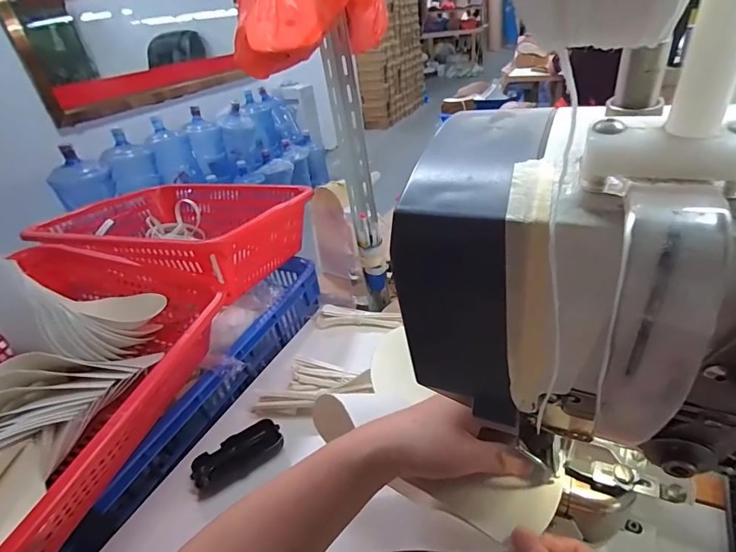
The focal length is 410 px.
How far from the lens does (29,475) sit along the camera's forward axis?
1.548ft

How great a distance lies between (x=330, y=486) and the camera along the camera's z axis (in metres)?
0.296

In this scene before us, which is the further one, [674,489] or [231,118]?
[231,118]

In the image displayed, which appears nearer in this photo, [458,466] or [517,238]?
[517,238]

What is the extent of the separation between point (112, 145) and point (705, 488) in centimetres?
244.0

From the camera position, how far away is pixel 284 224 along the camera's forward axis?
747 mm

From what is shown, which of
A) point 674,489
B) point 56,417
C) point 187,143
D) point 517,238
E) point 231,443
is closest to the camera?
point 517,238

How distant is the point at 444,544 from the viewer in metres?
0.443

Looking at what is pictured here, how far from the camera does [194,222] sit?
3.200 ft

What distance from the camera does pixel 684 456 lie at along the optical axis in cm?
16.4

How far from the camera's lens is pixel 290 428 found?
0.574m

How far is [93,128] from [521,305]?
8.003 feet

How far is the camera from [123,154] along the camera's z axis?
6.867 feet

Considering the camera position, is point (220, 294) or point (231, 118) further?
point (231, 118)

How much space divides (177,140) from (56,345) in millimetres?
2042

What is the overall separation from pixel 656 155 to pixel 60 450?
0.610 metres

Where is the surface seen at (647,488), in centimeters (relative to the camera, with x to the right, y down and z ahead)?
(18.6, 14.1, 26.0)

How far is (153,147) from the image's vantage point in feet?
7.235

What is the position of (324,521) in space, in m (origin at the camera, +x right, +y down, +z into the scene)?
(-0.030, 0.177, 0.301)

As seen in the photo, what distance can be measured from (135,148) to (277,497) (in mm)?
2310

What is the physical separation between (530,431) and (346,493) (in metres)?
0.139

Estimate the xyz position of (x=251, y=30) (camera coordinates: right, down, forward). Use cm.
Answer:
(-13.9, -29.7, 51.2)

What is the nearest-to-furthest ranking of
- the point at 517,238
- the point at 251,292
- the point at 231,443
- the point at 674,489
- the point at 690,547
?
the point at 517,238 < the point at 674,489 < the point at 690,547 < the point at 231,443 < the point at 251,292
